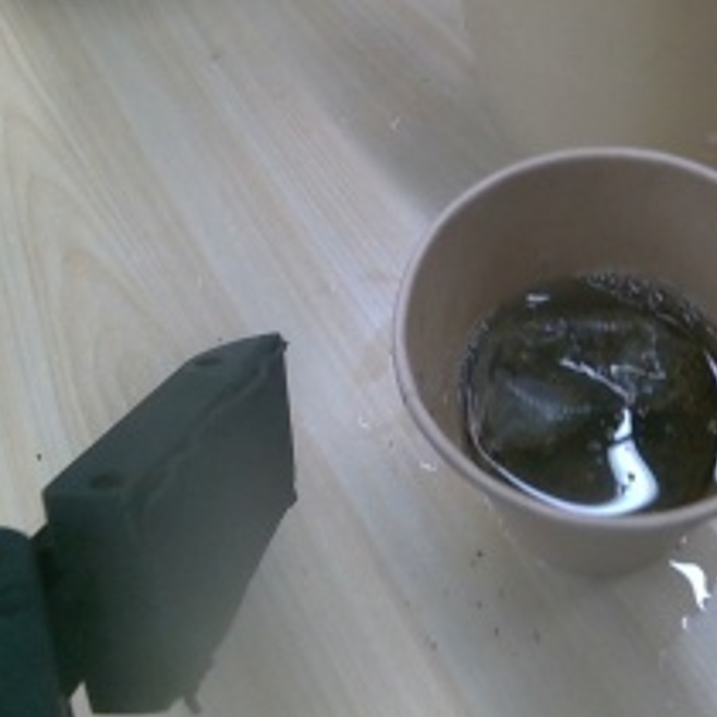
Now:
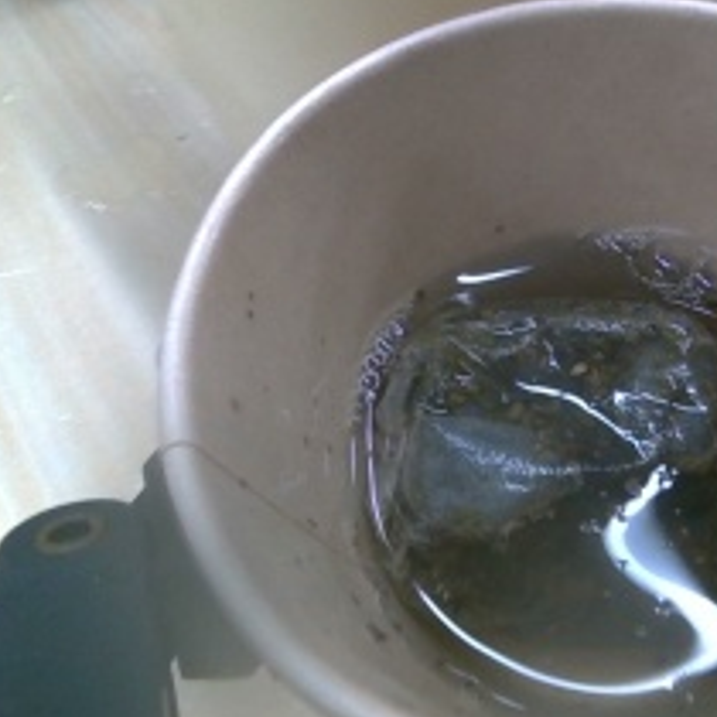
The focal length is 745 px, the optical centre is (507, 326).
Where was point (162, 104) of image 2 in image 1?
[405, 53]
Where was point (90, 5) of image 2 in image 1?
out of view
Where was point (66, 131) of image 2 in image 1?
[332, 73]
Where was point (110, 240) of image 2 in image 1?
[382, 156]
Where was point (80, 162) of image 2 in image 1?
[347, 97]
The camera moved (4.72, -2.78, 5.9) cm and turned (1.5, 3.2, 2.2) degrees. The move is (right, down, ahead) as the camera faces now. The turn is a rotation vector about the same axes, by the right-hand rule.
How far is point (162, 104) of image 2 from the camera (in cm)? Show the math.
Match in image 1: (405, 53)
Lens distortion: small
Without the rotation = (405, 53) rotated by (-1.5, -3.2, -2.2) degrees = (353, 77)
Disparity in x = 353 − 162 = 191 px
Pixels from centre = 353 − 507 = -154 px
Depth = (focal length × move right − pixels from centre × move ahead) / disparity = (745 × 4.72 − (-154) × 5.9) / 191 = (3516.4 − (-908.6)) / 191 = 4425 / 191 = 23.2 cm
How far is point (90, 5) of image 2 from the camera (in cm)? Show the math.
Match in image 1: out of view, so can't triangulate
Depth by eye ≈ 25.7 cm
